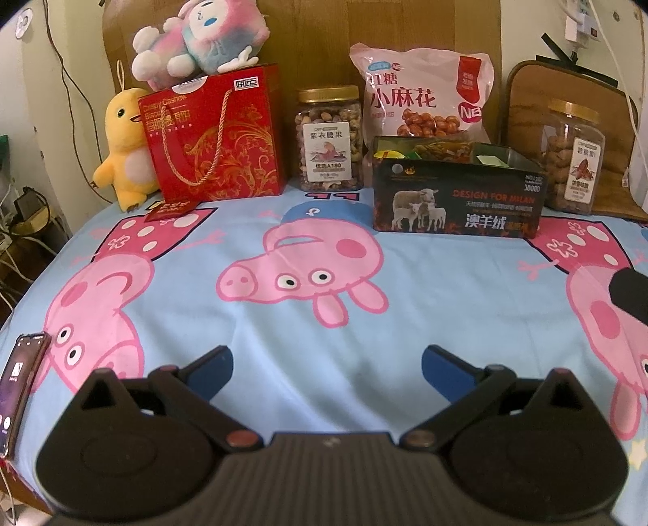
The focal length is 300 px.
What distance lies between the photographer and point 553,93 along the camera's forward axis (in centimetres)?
35.6

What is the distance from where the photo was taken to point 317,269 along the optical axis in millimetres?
281

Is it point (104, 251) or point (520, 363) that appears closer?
point (520, 363)

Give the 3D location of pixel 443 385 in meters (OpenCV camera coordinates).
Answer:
(0.047, 0.045, 0.116)

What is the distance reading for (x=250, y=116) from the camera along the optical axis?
0.36 metres

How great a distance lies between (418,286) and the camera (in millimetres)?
255

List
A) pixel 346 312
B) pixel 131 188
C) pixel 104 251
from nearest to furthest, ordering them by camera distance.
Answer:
pixel 346 312
pixel 104 251
pixel 131 188

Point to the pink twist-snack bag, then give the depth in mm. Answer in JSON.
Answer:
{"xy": [421, 92], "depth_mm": 366}

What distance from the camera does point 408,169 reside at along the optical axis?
0.28 m

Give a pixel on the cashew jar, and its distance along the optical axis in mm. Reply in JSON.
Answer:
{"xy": [329, 139], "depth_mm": 381}

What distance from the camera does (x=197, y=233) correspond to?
35.8 cm

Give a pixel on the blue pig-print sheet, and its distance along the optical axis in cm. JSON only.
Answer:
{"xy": [284, 323], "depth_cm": 23.1}

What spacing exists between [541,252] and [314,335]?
0.27m

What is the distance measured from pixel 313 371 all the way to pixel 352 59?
0.45 m

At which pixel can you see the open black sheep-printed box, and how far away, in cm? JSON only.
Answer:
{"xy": [457, 202], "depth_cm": 29.3}

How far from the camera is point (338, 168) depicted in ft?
1.34

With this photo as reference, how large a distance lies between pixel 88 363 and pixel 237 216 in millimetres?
259

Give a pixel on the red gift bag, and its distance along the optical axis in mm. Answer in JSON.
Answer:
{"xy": [214, 137], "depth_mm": 377}

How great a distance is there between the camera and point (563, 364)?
175mm

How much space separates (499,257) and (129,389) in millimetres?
319

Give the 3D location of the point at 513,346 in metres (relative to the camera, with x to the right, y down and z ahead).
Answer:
(0.139, 0.052, 0.196)

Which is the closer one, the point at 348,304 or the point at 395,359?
the point at 395,359
